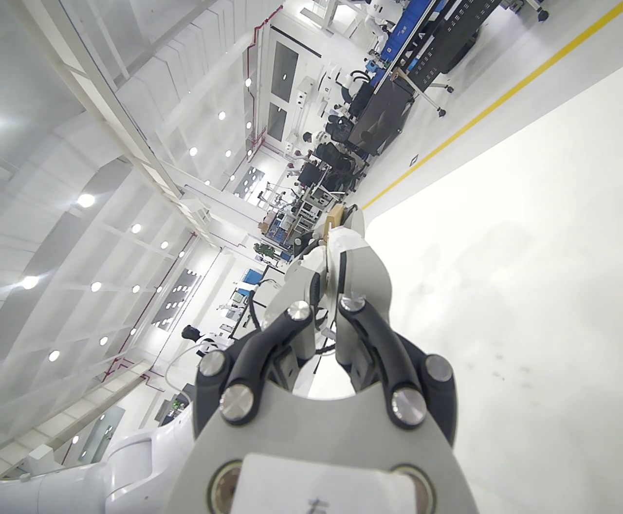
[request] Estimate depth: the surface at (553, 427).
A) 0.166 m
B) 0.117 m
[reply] A
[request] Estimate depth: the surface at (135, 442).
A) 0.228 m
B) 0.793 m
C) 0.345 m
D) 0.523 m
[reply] C
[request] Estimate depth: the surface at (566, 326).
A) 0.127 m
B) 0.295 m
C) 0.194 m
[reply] C
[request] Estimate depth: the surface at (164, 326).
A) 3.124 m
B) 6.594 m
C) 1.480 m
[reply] B
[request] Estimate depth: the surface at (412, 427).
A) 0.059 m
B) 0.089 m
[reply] A
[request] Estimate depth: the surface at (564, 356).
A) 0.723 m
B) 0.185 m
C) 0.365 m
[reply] B
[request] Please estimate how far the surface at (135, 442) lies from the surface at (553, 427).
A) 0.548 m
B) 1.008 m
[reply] A
